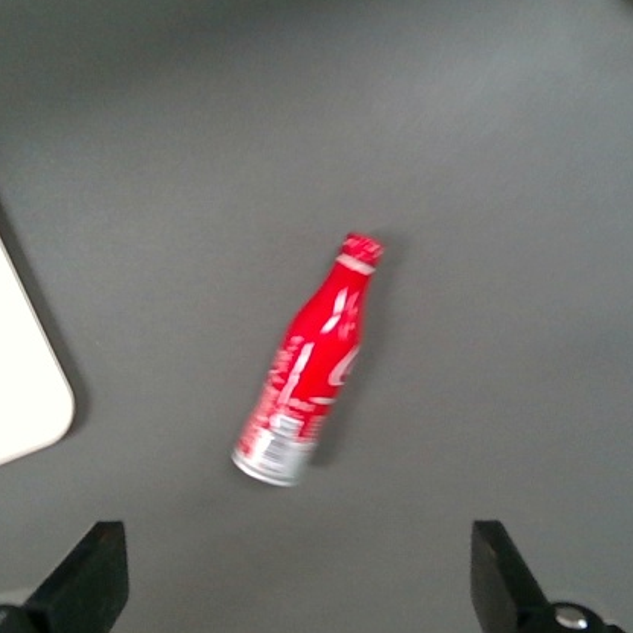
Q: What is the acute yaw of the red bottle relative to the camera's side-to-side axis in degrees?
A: 66
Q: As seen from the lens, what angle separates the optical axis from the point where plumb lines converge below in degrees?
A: 7
